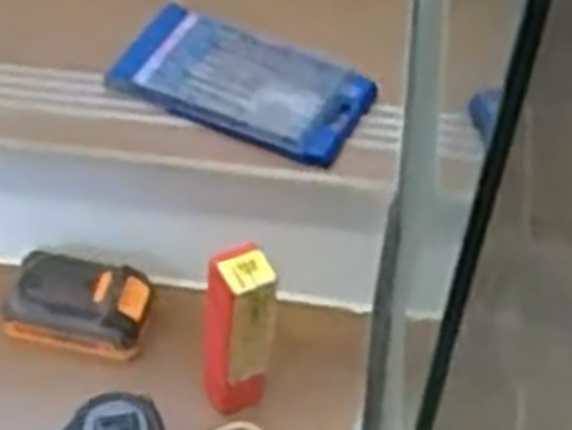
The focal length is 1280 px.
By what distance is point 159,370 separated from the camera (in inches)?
39.71

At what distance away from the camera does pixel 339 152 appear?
97.7cm

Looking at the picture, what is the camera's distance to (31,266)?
3.536ft

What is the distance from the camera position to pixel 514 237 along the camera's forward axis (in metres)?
1.472

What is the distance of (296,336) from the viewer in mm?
1093

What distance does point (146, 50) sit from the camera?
3.307 ft

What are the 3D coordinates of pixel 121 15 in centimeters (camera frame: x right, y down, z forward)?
(-13.8, -16.5, 107.7)

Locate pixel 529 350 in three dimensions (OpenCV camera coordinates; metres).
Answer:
(0.252, 0.142, 1.337)

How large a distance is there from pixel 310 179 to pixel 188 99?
112 mm

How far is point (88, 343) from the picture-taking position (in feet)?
3.375

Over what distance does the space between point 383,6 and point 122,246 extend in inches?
11.40

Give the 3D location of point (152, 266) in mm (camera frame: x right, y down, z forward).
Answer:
(-113, 44, 1075)

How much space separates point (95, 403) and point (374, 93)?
1.047 ft

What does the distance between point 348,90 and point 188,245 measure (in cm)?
18.4

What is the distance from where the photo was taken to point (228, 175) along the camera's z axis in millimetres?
956

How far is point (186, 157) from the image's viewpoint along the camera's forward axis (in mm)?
956
